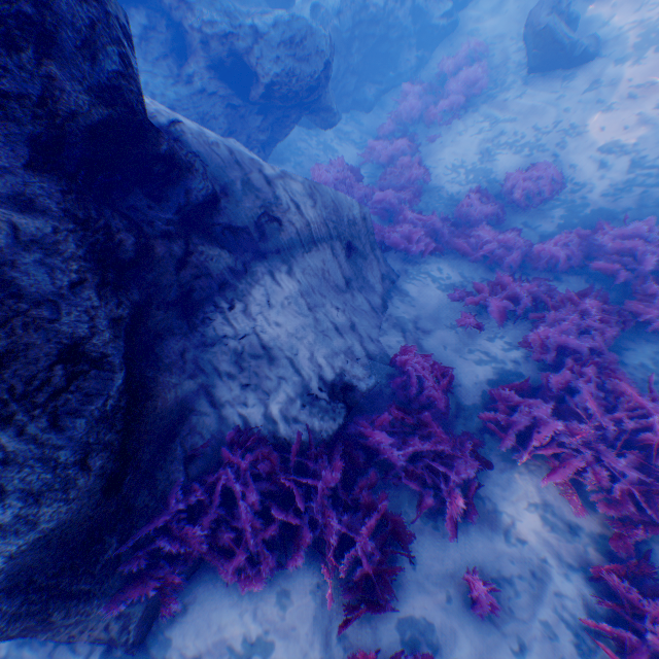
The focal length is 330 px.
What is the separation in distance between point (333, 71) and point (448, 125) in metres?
4.42

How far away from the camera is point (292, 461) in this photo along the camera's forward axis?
393 cm

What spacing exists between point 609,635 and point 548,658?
70 cm

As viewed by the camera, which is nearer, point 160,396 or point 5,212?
point 5,212

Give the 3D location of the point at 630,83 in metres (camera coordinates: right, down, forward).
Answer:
(7.55, -6.15, 8.26)

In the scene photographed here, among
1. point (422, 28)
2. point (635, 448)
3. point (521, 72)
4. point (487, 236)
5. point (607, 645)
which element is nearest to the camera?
point (607, 645)

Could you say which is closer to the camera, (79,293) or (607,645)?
(79,293)

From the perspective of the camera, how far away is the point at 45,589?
2455 millimetres

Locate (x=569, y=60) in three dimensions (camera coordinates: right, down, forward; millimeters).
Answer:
(6704, -7508, 9188)

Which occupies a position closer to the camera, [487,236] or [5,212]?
[5,212]

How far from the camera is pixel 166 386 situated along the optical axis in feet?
11.8

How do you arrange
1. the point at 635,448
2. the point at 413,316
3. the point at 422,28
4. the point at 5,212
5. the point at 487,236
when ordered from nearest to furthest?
the point at 5,212 → the point at 635,448 → the point at 413,316 → the point at 487,236 → the point at 422,28

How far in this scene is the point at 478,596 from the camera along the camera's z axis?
11.7ft

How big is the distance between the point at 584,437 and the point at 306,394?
3693 mm

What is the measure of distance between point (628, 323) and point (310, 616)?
623 centimetres

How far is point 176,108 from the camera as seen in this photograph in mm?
8508

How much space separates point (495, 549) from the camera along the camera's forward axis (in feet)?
13.1

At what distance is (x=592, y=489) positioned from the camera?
4.29 meters

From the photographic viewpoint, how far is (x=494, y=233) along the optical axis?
777 centimetres

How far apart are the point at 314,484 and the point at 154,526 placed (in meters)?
1.70

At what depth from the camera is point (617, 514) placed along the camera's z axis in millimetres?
4000

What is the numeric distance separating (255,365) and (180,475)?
158cm

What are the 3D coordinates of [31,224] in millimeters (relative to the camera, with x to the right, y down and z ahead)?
(-2362, -828, 2611)
